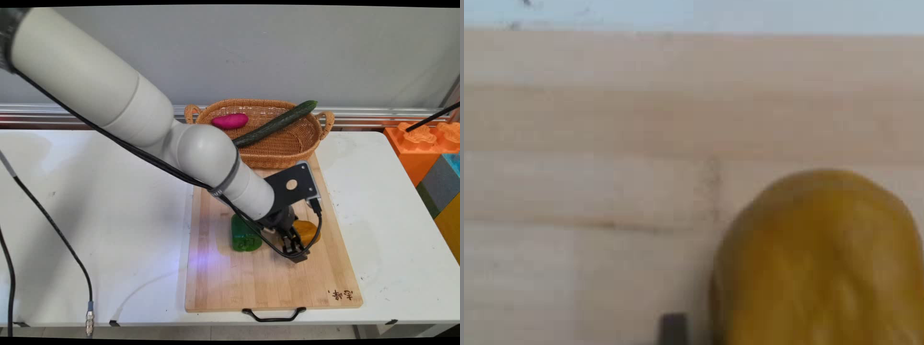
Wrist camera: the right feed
The estimated depth of the cutting board seen at 482,224 from the camera is 22.8 centimeters.
The straight-line distance between point 872,152 and the cutting board seen at 482,224 is 11.9 centimeters.
Point 539,186 is at a depth of 23.2 centimeters.
Along the camera's viewing axis, point 515,254 is 22.3 centimeters out.
Point 682,283 appears at a camera distance of 21.5 centimeters.
The distance from the camera to point 872,152 is 22.8 centimeters.
The distance between the lens and point 472,244 is 22.6 centimeters.
